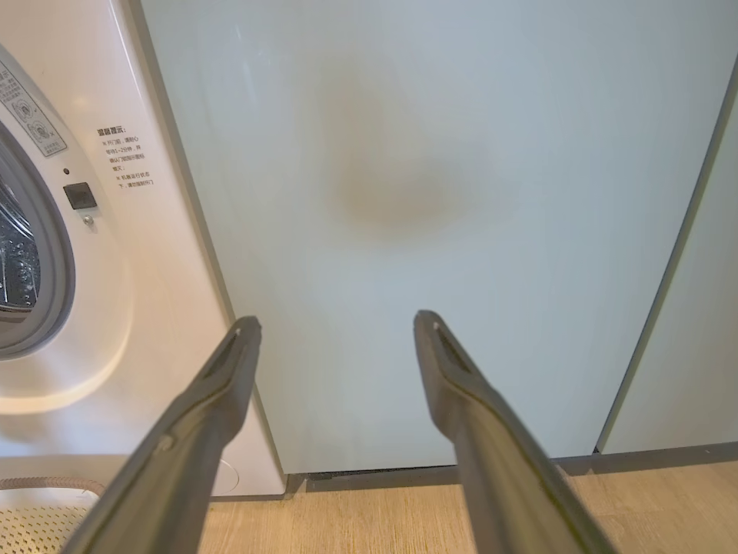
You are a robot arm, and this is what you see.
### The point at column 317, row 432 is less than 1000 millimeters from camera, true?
yes

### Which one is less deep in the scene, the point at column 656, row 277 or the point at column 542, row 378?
the point at column 656, row 277

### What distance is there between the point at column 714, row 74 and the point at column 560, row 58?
about 119 millimeters

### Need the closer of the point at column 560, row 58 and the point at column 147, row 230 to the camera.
the point at column 560, row 58

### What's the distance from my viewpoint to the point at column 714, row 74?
about 280 millimeters

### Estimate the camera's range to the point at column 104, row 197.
about 313 millimeters

